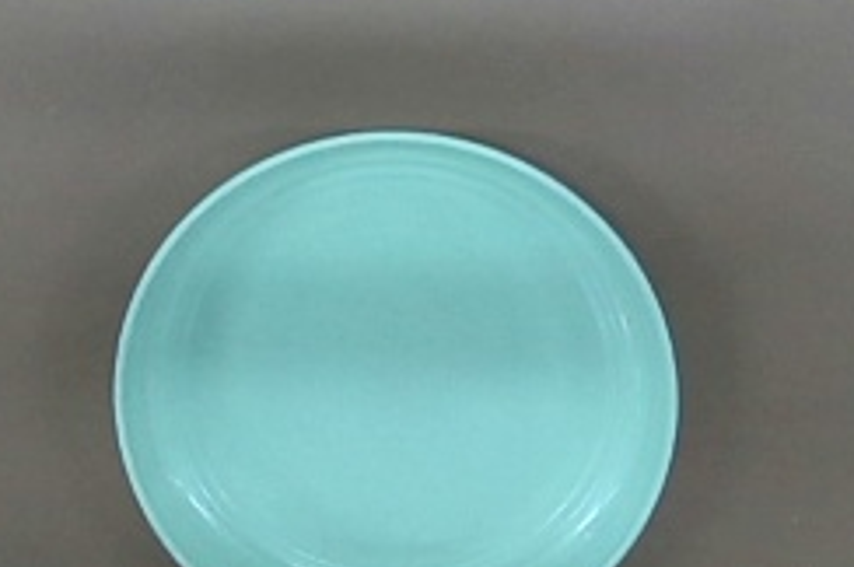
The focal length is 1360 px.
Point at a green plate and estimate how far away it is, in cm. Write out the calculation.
Pixel: (400, 369)
Endpoints: (117, 397), (677, 397)
Apparent span = 677 - 117 = 560 px
Actual span: about 19.7 cm
Depth = focal length * actual span / apparent span = 1360 * 19.7 / 560 = 47.8 cm
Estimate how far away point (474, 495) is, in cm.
50.5
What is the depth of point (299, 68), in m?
0.48
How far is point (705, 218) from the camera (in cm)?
48.6
